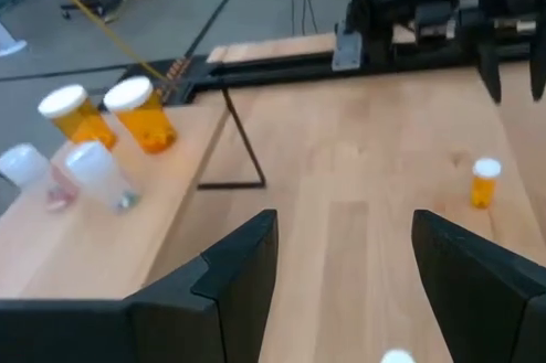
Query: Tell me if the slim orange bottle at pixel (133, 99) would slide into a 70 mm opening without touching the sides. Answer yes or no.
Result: Yes.
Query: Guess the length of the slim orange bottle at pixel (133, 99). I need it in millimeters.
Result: 73 mm.
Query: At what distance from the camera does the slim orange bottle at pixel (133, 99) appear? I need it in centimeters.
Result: 32.4 cm.
